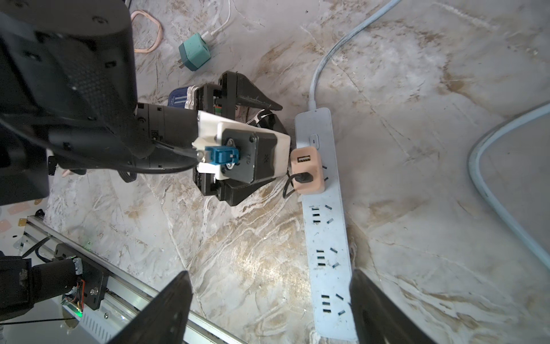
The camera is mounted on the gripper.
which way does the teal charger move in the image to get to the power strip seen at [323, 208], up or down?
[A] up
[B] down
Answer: [B] down
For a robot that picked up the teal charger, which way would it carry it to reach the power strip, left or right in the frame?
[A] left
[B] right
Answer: [B] right
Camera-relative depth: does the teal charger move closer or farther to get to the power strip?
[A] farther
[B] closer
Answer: [B] closer
